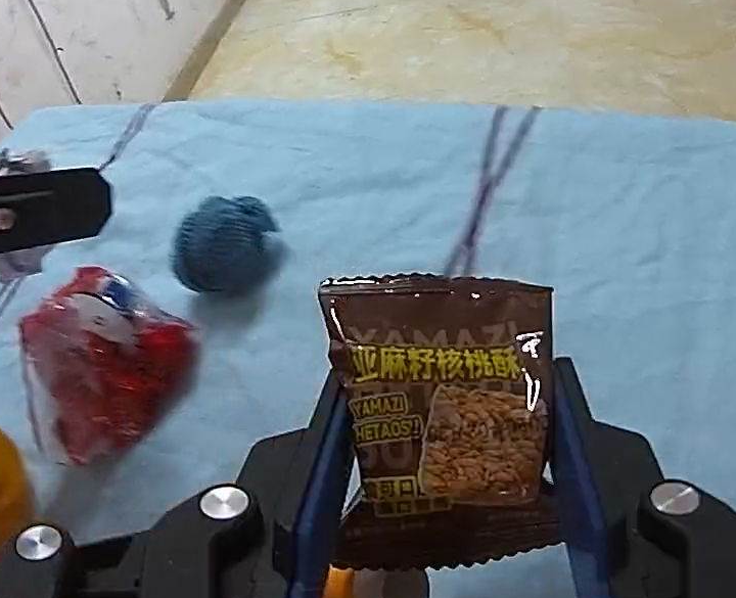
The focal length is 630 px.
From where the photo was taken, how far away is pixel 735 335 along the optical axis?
0.159 meters

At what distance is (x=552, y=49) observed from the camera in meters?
1.552

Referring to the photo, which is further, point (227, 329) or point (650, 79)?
point (650, 79)

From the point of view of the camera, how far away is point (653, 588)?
0.216 ft

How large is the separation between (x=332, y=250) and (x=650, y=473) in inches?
6.07

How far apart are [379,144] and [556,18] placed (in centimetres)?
167.6

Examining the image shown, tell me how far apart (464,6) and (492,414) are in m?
1.963

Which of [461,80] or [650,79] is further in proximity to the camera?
[461,80]

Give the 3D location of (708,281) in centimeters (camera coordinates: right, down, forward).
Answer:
(10.3, -0.3, 17.1)

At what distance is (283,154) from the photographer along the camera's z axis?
0.864ft

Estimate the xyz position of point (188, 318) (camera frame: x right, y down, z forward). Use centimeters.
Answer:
(-6.5, 0.8, 22.0)

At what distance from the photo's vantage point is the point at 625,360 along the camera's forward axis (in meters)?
0.166

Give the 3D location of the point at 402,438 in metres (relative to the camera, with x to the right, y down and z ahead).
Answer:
(0.006, 0.024, 0.108)

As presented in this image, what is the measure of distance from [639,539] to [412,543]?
4.7 centimetres

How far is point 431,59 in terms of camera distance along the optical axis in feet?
5.442

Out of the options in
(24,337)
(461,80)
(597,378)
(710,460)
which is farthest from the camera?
(461,80)

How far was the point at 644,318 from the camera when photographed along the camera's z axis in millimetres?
171

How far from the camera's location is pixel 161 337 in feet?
0.654

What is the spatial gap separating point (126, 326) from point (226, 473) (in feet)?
0.192

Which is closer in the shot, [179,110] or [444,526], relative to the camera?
[444,526]

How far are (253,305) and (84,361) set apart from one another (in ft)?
0.204

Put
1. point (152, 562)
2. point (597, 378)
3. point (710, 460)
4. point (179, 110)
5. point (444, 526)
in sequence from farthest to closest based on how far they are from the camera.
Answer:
point (179, 110), point (597, 378), point (710, 460), point (444, 526), point (152, 562)

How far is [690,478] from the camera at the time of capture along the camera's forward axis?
14.0 centimetres
